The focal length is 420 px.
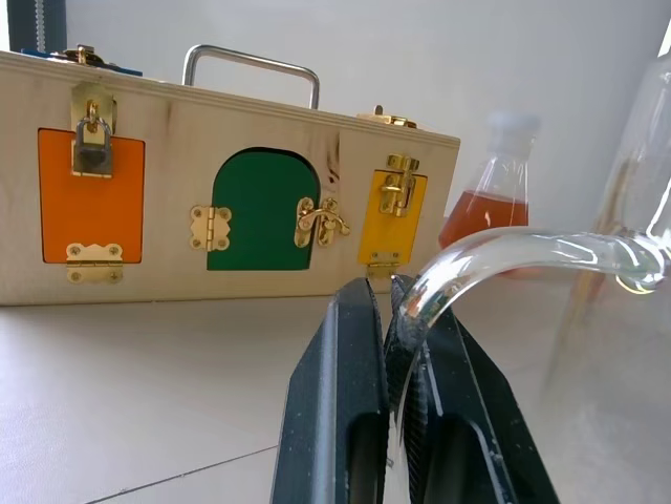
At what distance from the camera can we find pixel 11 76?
18.1 cm

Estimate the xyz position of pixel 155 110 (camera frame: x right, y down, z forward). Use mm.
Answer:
(-94, -75, 212)

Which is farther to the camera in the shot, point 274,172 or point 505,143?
point 505,143

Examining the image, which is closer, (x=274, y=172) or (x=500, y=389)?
(x=500, y=389)

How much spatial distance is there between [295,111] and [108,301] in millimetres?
156

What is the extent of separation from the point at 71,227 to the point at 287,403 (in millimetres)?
204

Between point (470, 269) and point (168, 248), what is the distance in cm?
20.8

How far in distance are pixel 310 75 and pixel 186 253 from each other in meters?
0.15

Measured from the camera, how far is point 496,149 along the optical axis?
1.371 feet

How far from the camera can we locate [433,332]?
0.07m

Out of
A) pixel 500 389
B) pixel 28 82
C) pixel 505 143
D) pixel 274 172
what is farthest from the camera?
pixel 505 143

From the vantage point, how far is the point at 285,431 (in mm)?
61

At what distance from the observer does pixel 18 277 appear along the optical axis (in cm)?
21.2

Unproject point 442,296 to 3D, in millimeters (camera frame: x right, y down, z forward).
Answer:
(18, 7, 70)

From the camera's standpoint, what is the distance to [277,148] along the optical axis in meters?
0.25

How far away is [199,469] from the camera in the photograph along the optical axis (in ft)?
0.47

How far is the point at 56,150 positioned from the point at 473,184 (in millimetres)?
371

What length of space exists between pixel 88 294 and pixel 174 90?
12.2cm

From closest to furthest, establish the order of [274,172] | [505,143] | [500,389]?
[500,389] < [274,172] < [505,143]

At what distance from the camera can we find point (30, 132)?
0.625 ft

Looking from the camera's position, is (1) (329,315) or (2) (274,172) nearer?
(1) (329,315)

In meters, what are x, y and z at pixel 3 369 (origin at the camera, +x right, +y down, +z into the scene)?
(-0.144, 0.050, 0.176)

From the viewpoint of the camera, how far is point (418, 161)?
0.30 meters
